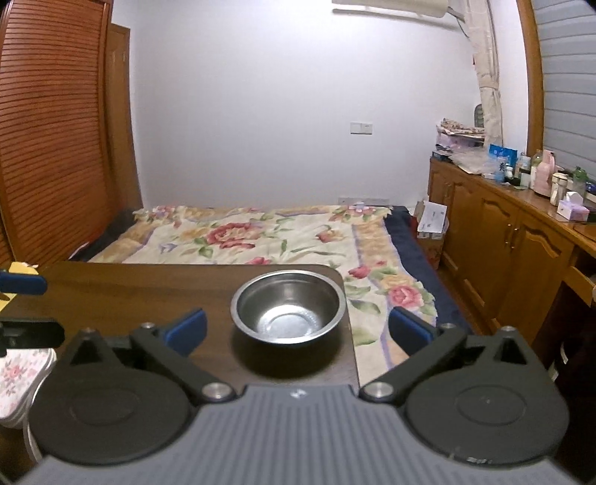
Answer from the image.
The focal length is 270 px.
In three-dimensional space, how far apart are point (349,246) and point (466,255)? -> The distance is about 90.6 cm.
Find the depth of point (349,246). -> I'd say 112.0 cm.
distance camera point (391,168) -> Estimated at 207.8 cm.
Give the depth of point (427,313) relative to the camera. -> I'd estimate 72.2 cm.
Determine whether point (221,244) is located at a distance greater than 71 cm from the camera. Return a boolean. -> True
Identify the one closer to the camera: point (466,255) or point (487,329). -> Point (487,329).
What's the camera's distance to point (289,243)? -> 115.6 cm or so.
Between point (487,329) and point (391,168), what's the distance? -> Looks like 142.2 cm.
